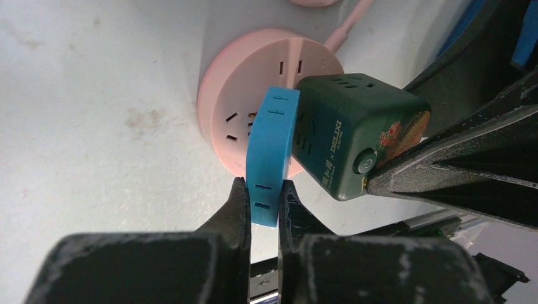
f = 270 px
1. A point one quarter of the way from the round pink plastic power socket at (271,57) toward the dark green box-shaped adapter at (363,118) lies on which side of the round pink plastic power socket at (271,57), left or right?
Right
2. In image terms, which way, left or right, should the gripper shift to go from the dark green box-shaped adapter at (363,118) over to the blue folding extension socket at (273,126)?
Left
